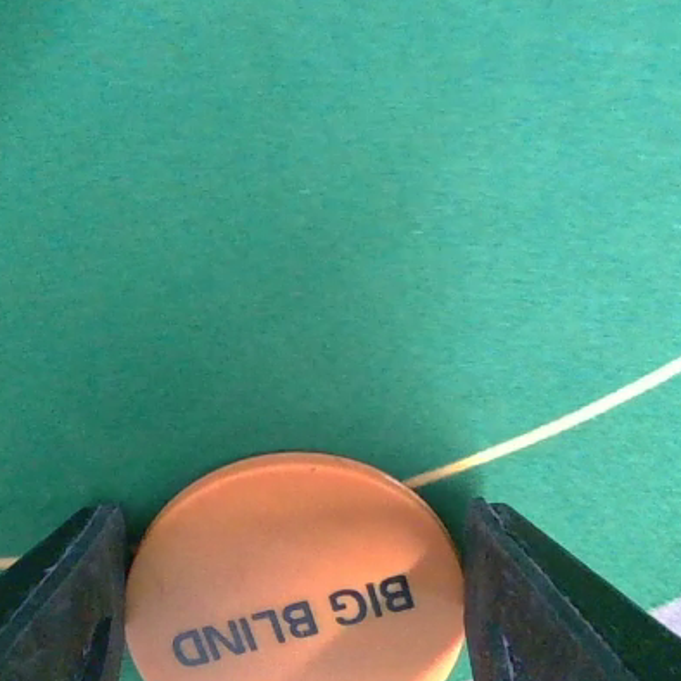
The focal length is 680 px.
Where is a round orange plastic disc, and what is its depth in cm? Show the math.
Position in the image: (294, 581)
Edge pixels: (128, 579), (460, 579)
Apparent span = 460 − 128 = 332 px
Physical span ≈ 4.5 cm
Distance from the camera = focal length × physical span ÷ apparent span = 680 × 4.5 ÷ 332 = 9.2 cm
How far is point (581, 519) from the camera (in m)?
0.099
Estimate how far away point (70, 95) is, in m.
0.079
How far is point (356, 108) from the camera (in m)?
0.082
